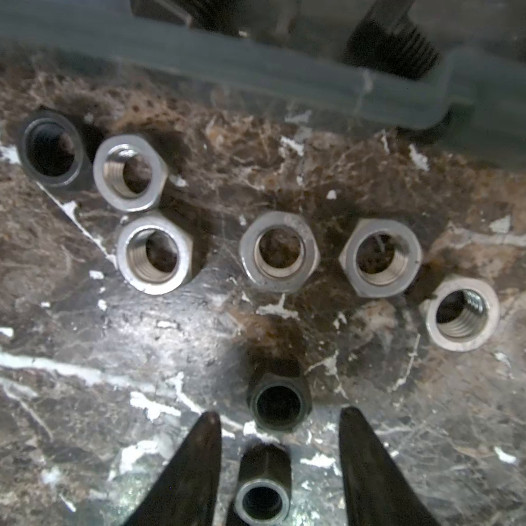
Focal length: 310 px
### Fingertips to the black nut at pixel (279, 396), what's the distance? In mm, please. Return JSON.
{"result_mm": 15}

